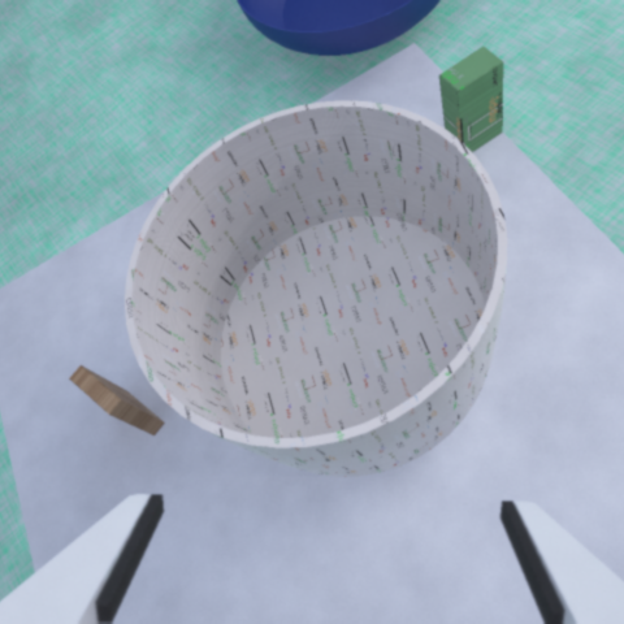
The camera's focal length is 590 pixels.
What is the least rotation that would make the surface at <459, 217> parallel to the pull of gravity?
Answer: About 4 deg
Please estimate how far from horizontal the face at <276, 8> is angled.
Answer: About 36 deg
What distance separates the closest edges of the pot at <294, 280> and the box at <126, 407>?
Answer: About 3.9 cm
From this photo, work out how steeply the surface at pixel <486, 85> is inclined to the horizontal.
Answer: About 90 deg
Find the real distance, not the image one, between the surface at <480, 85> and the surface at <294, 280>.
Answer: About 17.0 cm
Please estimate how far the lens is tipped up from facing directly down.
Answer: About 30 deg
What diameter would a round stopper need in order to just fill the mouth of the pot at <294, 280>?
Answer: About 18.2 cm
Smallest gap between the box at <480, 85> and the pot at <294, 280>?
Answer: About 5.6 cm
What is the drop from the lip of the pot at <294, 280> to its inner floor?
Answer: About 9.7 cm
